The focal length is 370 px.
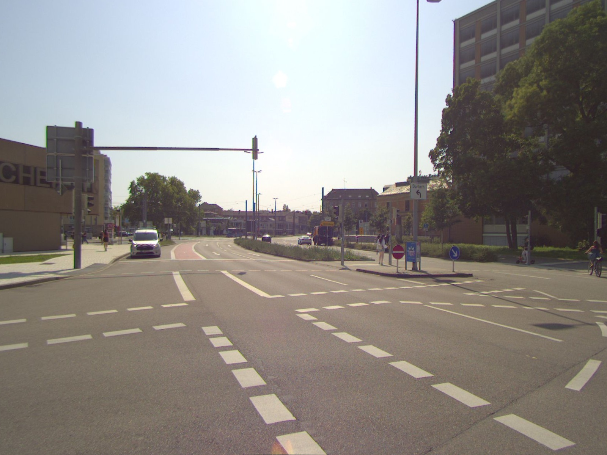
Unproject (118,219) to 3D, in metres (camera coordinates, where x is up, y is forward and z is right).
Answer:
(0.98, 49.07, -24.83)

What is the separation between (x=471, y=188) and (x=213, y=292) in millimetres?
29255

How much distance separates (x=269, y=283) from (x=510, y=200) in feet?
96.2

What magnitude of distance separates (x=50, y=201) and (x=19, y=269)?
58.7ft

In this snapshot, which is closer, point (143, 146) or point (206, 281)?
point (206, 281)

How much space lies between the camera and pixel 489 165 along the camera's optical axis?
3146 cm

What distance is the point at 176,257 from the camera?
66.5 ft

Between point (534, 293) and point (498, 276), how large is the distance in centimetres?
422

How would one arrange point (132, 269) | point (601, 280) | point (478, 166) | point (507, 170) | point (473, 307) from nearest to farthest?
point (473, 307)
point (132, 269)
point (601, 280)
point (507, 170)
point (478, 166)

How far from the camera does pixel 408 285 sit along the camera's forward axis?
38.2ft

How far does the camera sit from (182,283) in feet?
33.4

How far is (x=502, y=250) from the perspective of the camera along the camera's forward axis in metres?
34.8

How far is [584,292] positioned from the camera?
11.2m

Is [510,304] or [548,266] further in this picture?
[548,266]

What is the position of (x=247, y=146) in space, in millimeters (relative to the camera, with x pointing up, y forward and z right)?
(3910, 18770, -2856)

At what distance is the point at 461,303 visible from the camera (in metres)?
8.46

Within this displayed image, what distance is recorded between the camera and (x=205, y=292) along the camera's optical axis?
870cm

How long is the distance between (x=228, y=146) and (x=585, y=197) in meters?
26.2

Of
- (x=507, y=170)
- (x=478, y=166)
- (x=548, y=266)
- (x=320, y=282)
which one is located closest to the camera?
(x=320, y=282)

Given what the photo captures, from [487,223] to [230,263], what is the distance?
43.0 metres

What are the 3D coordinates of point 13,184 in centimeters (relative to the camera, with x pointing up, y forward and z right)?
(290, 2545, -2039)

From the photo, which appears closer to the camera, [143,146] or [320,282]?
[320,282]

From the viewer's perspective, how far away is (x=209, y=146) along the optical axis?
18.1 metres
